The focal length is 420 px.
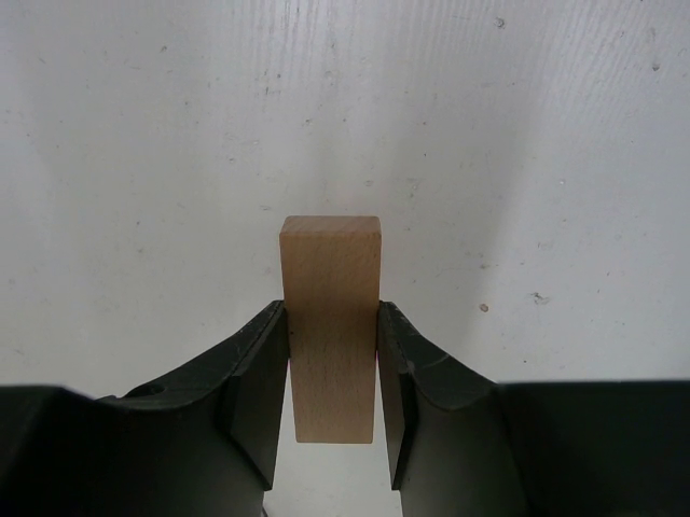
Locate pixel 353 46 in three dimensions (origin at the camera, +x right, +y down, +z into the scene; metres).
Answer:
(0.002, -0.084, 0.162)

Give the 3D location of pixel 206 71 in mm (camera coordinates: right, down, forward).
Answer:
(-57, -78, 169)

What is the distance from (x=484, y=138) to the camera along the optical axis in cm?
17.6

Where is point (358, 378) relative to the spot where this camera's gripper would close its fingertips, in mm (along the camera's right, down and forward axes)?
(10, 24, 1)

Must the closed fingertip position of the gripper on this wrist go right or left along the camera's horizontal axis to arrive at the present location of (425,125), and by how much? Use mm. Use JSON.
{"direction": "right", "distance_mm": 38}

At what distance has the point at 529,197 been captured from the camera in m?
0.188

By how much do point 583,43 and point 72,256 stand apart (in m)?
0.250

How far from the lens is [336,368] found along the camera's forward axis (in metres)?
0.149

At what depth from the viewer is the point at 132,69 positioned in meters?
0.169

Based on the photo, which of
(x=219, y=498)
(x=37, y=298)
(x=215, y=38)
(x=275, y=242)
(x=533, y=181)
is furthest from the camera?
(x=37, y=298)

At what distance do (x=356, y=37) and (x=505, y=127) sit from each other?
70 millimetres

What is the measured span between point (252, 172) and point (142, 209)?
0.058 meters

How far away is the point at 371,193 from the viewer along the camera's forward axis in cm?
19.1

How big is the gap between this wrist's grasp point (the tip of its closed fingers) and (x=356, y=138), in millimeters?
76

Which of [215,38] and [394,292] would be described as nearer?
[215,38]

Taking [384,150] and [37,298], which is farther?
[37,298]

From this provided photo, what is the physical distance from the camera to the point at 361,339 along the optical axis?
143 millimetres

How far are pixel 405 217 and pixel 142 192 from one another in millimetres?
123

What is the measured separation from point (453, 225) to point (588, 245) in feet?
0.213

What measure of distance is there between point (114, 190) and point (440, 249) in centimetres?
15.6

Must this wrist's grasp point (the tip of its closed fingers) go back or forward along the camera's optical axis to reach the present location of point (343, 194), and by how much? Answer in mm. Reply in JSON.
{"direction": "forward", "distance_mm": 42}

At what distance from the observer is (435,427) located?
5.0cm

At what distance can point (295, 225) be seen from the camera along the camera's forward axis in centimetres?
13.1

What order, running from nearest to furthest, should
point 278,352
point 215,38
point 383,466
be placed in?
1. point 278,352
2. point 215,38
3. point 383,466

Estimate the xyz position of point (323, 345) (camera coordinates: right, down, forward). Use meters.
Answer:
(-0.008, 0.028, 0.144)

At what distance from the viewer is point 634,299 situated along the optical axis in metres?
0.211
